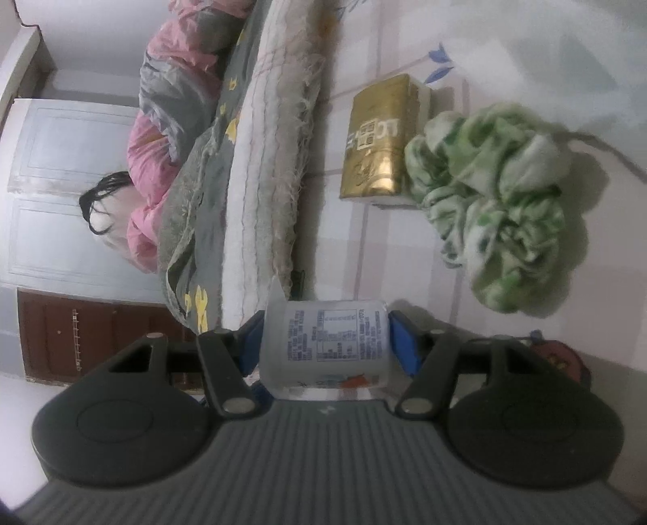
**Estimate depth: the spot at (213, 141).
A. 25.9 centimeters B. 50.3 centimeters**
B

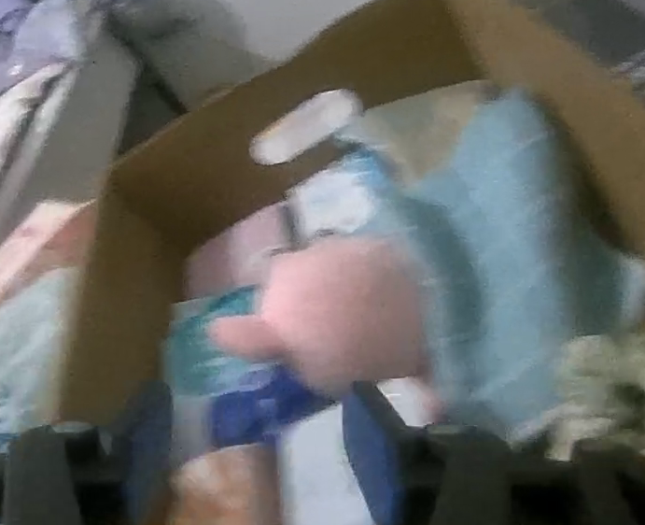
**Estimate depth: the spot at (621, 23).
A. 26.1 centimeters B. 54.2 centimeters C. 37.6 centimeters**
B

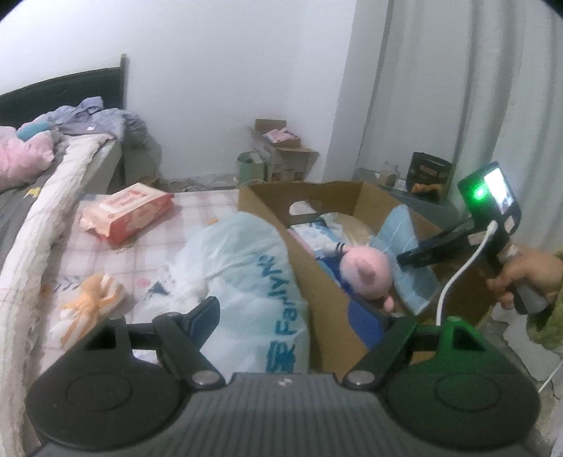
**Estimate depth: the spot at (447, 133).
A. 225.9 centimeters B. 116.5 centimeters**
B

